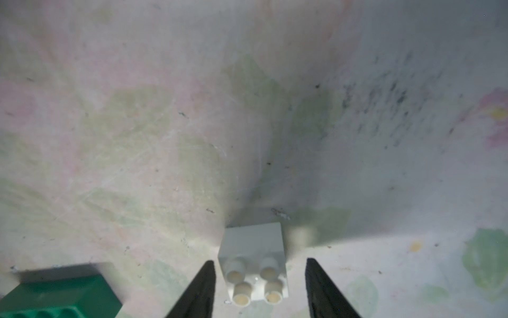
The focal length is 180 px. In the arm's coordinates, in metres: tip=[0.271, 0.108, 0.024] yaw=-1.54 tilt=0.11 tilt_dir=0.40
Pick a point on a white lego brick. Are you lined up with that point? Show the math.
White lego brick: pixel (251, 251)
Going straight down, the gripper lands at: (256, 264)
Error right in the image ≈ -0.003 m
Error up in the image ≈ 0.013 m
Image right, in the arm's axes = (cos(yaw), sin(yaw)) = (cos(-1.54), sin(-1.54)) = (0.031, -1.000)
Image up, in the arm's axes = (-sin(yaw), cos(yaw)) = (1.000, 0.031)
Move = error right × image right + error up × image up = -0.003 × (0.031, -1.000) + 0.013 × (1.000, 0.031) = (0.013, 0.003) m
Goal = tip + move = (0.271, 0.108) + (0.013, 0.003) = (0.284, 0.111) m
Length of the move = √(0.013² + 0.003²) = 0.013 m
Lined up (within 0.02 m)? 0.013 < 0.02, so yes
